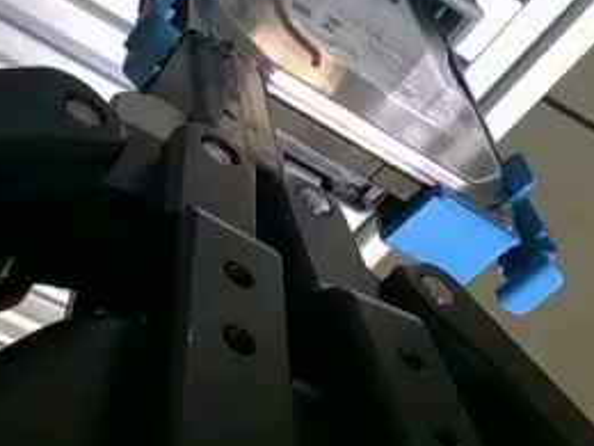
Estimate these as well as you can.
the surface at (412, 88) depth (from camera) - 24.2 cm.
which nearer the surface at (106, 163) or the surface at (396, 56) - The surface at (106, 163).
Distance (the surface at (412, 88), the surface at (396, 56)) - 1.4 cm.
